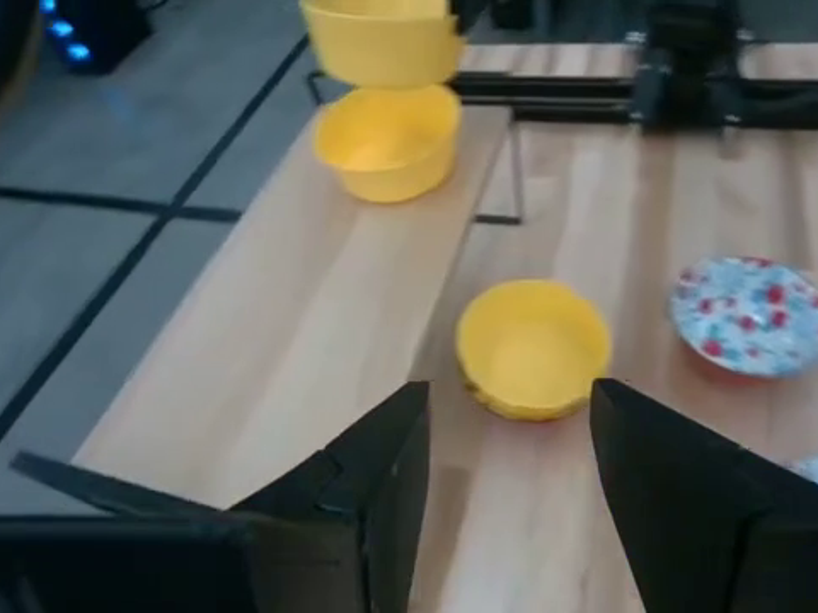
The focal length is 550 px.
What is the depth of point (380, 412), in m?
0.088
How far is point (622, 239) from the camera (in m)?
0.580
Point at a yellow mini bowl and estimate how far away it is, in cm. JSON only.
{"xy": [387, 128], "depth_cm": 48.0}
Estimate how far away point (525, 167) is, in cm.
67.6
